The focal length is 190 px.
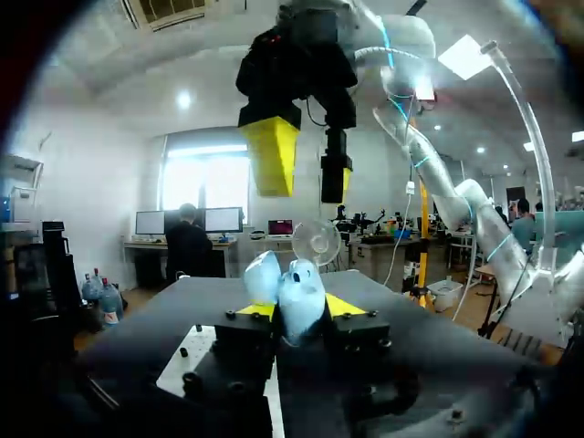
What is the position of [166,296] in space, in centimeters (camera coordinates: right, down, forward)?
(-38.1, 20.8, 42.0)

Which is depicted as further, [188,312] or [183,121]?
[183,121]

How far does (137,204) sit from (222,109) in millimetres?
2051

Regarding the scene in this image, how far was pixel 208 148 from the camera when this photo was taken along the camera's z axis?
2.679 meters

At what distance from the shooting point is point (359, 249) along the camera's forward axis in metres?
1.665

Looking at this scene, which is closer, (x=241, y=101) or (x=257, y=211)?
(x=241, y=101)

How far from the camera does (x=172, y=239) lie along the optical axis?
1439mm

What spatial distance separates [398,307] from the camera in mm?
366

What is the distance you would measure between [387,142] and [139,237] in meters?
4.484

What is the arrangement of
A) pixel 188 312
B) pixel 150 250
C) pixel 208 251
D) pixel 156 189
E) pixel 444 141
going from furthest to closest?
1. pixel 444 141
2. pixel 156 189
3. pixel 150 250
4. pixel 208 251
5. pixel 188 312

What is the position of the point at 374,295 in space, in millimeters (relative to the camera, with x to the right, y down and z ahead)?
(199, 193, 464)

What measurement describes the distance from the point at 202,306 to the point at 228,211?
2.037 metres

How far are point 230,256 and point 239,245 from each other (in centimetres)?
21.0

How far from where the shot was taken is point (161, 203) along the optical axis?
102.26 inches

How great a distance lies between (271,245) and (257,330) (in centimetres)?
231.6

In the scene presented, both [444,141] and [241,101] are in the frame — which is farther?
[444,141]

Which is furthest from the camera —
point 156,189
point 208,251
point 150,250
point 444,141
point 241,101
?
point 444,141

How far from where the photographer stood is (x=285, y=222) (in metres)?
2.558

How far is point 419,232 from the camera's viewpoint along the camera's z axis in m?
2.355

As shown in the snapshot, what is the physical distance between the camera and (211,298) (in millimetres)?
450

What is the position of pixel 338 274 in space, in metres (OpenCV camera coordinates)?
(0.142, 0.193, 0.701)

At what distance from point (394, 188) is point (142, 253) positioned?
4284mm

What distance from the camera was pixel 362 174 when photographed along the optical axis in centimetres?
298.6
